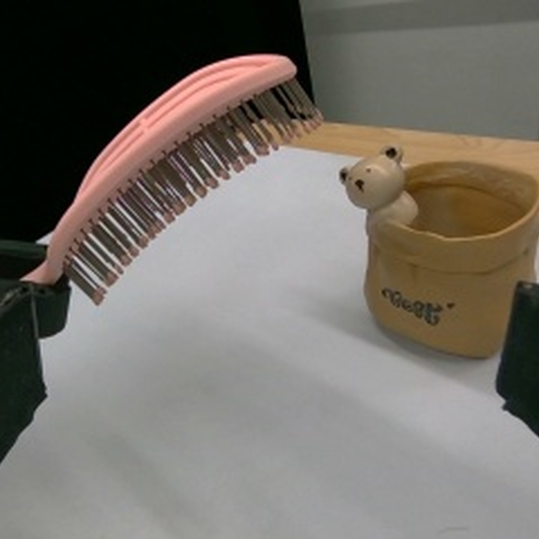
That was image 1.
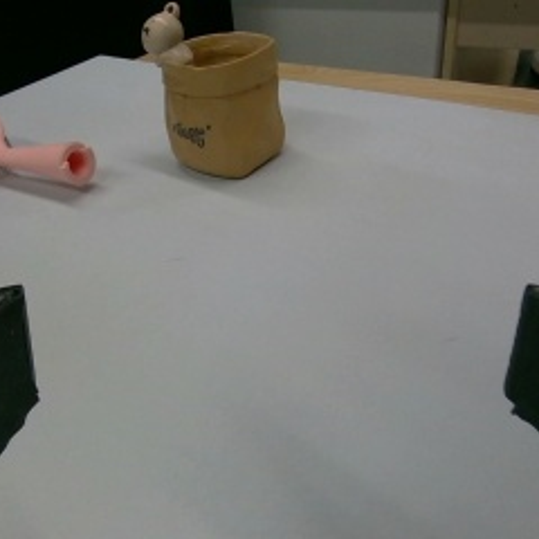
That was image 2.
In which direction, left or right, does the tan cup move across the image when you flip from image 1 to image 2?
left
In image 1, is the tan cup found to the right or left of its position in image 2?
right
